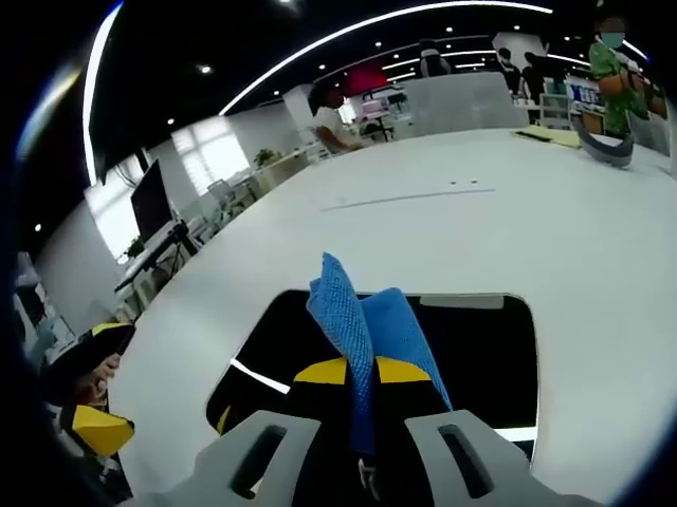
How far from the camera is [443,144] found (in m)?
0.55

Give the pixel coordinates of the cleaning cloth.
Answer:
[365,327]

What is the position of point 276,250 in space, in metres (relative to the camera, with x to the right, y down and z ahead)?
(-0.115, -0.014, 0.333)

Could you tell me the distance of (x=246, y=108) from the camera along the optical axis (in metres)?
4.17

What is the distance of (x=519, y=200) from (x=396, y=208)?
0.571 ft

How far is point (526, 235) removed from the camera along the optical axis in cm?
17.0

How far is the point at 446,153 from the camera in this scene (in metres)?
0.46

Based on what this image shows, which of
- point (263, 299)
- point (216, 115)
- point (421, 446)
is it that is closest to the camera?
point (421, 446)

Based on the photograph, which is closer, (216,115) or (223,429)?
(223,429)

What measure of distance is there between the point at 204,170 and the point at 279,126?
96.76 inches

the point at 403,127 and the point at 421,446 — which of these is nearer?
the point at 421,446

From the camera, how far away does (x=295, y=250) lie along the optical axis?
0.31 meters

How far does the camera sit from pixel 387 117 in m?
2.42

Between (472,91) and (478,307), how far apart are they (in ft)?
3.05

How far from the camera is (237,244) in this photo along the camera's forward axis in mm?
443

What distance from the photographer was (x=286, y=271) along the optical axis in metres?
0.27

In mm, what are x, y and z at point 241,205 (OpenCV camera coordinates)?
(-1946, -971, 3566)

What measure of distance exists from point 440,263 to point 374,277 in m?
0.06
